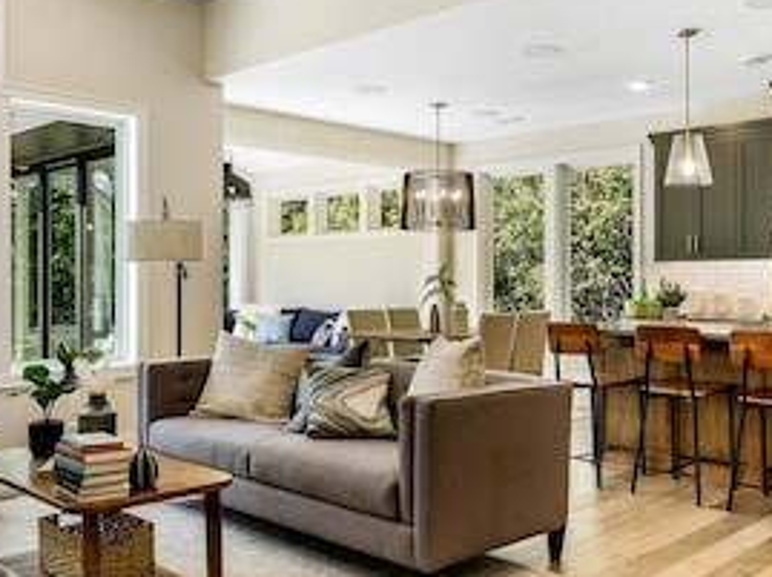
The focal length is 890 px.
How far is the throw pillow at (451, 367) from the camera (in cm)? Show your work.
Opposite edges: (411, 376), (484, 376)
Actual span ≈ 30.0 cm
Span in pixels = 484 - 411 = 73 px
Distance from the camera = focal length · actual span / span in pixels = 890 · 30.0 / 73 = 365.8 cm
